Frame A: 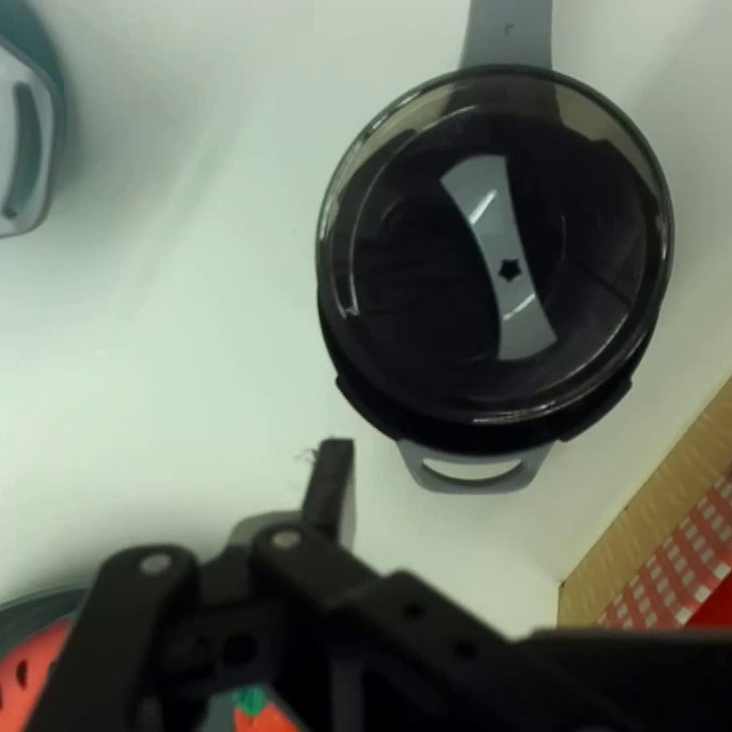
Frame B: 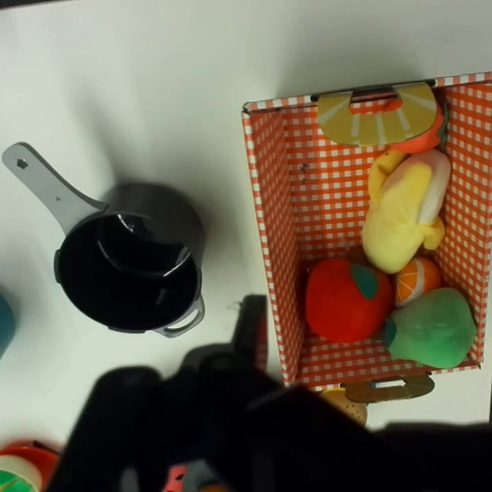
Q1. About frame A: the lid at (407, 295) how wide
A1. 124 millimetres

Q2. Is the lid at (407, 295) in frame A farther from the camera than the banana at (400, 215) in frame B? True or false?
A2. False

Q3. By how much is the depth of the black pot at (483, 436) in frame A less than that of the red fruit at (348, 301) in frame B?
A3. 181 millimetres

